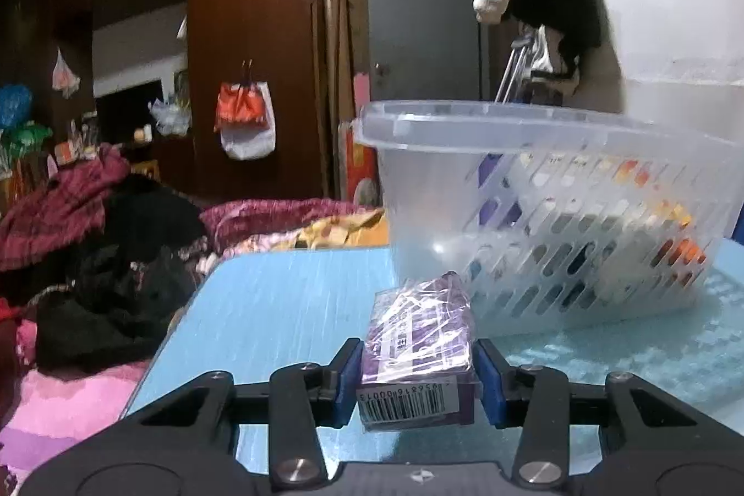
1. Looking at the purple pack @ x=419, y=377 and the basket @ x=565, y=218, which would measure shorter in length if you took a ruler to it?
The purple pack.
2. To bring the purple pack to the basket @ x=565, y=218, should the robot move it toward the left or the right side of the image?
Right.
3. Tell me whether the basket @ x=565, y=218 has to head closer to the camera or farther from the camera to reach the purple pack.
Closer.
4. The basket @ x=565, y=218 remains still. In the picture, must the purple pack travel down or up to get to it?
Up.
